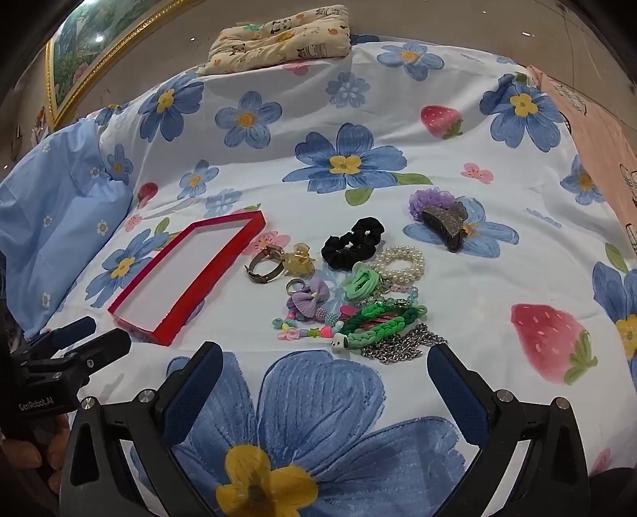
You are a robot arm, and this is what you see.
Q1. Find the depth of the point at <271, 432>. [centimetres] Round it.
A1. 15 centimetres

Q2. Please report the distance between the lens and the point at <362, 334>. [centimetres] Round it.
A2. 20 centimetres

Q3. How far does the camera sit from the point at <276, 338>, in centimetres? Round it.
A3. 23 centimetres

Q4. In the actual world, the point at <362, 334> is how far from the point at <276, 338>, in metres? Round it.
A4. 0.09 metres

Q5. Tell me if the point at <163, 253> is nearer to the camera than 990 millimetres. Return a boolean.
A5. True

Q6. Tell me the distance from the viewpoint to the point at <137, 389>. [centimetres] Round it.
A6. 18 centimetres

